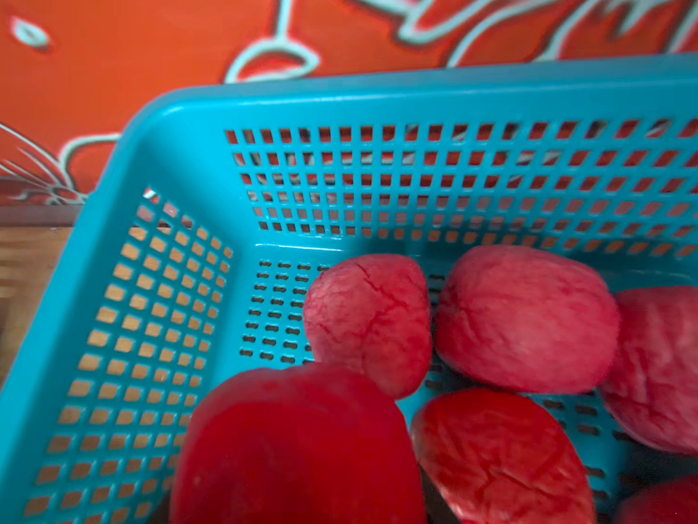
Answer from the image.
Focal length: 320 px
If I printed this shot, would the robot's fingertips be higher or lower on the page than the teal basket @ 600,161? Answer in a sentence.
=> The robot's fingertips are lower in the shot.
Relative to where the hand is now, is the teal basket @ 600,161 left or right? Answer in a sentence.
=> In the photo, the teal basket @ 600,161 is found to the right of the gripper.
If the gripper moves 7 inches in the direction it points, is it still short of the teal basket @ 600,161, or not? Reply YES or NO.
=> NO
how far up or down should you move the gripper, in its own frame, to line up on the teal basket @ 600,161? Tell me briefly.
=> The gripper should go 2.6 inches up.
